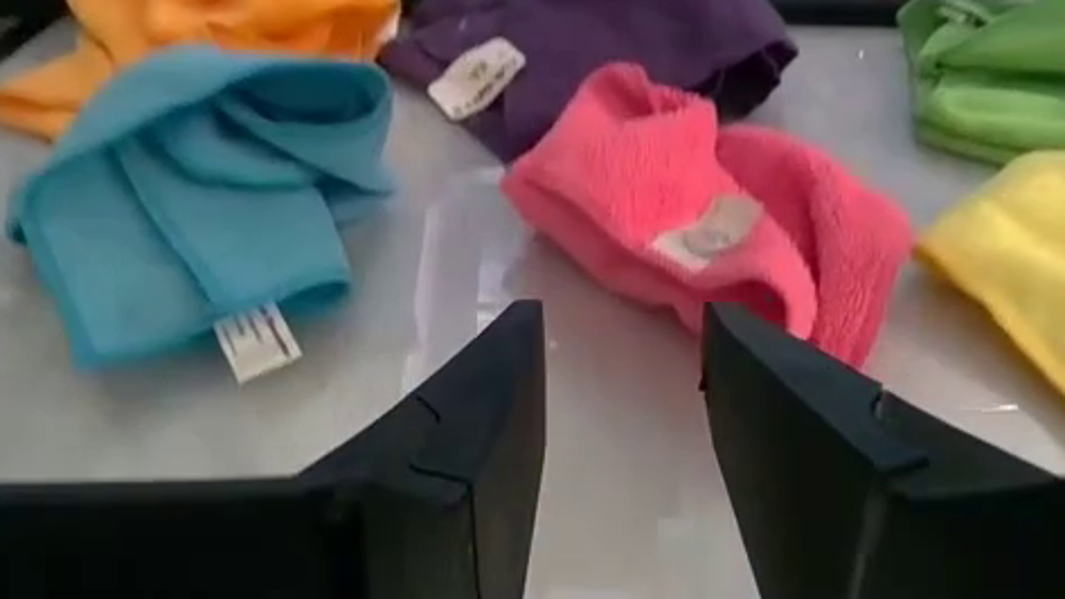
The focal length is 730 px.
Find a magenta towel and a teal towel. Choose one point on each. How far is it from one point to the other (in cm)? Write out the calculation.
Magenta towel: pixel (627, 183), depth ≈ 25.5 cm
Teal towel: pixel (212, 172), depth ≈ 25.3 cm
Offset across the image ≈ 14.4 cm
Depth offset = 25.5 - 25.3 = 0.2 cm
Straight-line distance = sqrt(offset across the image^2 + depth offset^2) = sqrt(14.4^2 + 0.2^2) = 14.4 cm
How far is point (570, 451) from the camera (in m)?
0.22
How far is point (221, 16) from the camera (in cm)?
36.7
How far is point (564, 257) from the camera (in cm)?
28.7
